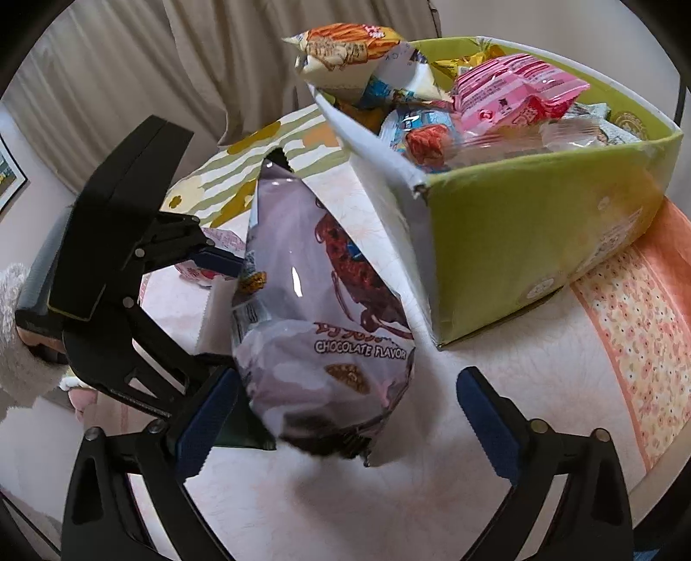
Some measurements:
please estimate depth for point (x=210, y=130)
102.1 cm.
Distance from camera to point (x=238, y=107) minus distance to point (x=470, y=253): what is it?
87.9 cm.
How distant is point (x=248, y=269) from point (x=189, y=382)?
7.7 cm.
Please tell me the depth of point (x=248, y=269) as seen from the camera.
9.7 cm.
Distance between point (x=200, y=142) and point (x=210, y=130) please
8.7 cm.
